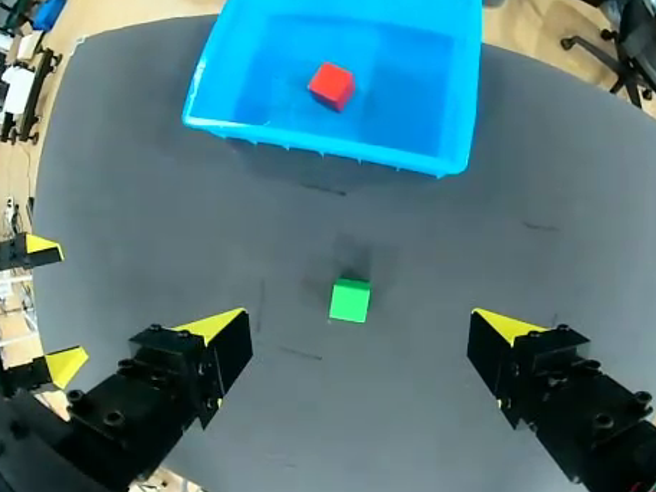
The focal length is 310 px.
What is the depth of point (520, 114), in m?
0.268
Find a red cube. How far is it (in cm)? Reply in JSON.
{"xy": [334, 84], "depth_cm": 23.9}
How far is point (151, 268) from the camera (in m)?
0.270
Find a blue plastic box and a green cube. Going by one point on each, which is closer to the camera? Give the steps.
Blue plastic box: pixel (407, 33), depth ≈ 27.0 cm
Green cube: pixel (350, 292), depth ≈ 23.7 cm
Depths: 23.7 < 27.0
Closer: green cube
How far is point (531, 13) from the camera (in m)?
0.996
